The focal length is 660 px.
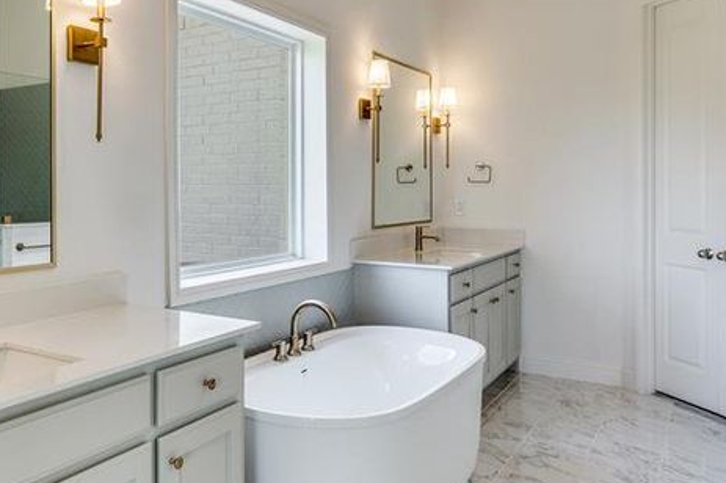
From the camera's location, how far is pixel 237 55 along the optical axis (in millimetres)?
3198

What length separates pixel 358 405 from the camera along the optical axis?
3108 mm

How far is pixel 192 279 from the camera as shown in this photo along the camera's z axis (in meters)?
2.63

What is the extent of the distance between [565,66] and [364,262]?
2.04 meters

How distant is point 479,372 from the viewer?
114 inches

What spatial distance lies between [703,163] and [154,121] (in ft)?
10.6

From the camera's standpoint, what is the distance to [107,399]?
143 cm

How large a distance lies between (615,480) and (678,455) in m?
0.52

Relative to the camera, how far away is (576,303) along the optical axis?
4.74 m

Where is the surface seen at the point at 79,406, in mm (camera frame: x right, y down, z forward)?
(-599, 349, 1358)

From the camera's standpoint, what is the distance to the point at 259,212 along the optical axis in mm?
3306

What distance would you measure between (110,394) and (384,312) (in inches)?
94.0

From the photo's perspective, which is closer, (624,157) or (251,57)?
(251,57)

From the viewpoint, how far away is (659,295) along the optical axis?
4.46m

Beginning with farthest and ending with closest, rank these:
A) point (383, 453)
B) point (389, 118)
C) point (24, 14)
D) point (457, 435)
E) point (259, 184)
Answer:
point (389, 118)
point (259, 184)
point (457, 435)
point (383, 453)
point (24, 14)

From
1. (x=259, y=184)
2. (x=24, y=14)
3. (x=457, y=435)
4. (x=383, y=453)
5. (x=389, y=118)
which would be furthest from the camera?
(x=389, y=118)

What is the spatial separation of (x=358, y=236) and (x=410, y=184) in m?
0.80

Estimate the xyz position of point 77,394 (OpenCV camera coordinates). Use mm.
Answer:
(-606, 325, 1364)

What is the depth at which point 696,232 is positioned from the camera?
4224 mm

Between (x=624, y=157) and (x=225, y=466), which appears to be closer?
(x=225, y=466)

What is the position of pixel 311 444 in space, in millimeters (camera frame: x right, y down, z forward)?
(-175, 623, 2146)

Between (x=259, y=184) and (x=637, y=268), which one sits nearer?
(x=259, y=184)

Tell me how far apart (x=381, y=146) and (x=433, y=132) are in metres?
0.92
